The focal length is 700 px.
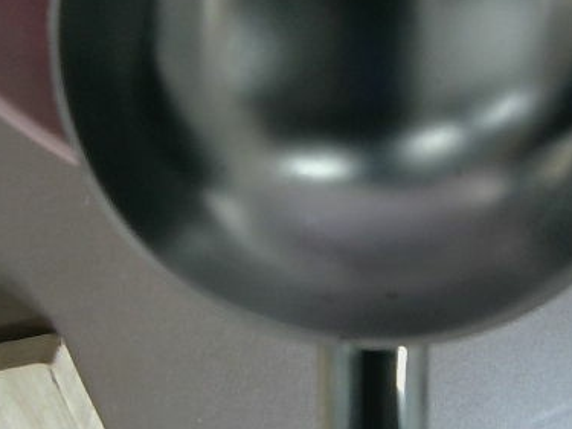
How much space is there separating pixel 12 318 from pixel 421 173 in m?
0.181

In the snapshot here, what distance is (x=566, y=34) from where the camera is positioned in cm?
12.1

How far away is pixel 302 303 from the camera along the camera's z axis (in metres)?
0.105

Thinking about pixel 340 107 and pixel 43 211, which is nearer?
pixel 340 107

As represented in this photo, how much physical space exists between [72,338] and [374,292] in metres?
0.177

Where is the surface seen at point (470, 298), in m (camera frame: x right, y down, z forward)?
(0.029, 0.013, 0.111)

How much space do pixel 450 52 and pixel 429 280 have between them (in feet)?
0.133

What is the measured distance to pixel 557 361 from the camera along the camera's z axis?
0.278 m

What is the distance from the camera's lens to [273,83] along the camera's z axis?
0.396 feet

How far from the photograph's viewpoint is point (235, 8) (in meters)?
0.120

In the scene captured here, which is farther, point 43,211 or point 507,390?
point 507,390

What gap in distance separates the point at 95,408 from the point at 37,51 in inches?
7.17

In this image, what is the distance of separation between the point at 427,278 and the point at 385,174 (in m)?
0.020

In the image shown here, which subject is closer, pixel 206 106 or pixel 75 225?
pixel 206 106

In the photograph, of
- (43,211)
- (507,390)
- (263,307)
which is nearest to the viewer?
(263,307)

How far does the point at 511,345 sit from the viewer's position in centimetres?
27.2

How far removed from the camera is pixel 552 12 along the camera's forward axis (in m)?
0.121

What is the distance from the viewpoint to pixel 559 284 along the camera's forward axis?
0.390 feet

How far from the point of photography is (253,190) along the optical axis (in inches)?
4.65

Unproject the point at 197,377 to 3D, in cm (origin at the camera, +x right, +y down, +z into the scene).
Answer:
(-3.3, 6.1, 27.0)

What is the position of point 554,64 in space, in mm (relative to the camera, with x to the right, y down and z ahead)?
(47, -26, 122)

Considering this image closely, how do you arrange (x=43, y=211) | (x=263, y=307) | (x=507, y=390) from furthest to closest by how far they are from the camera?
(x=507, y=390), (x=43, y=211), (x=263, y=307)
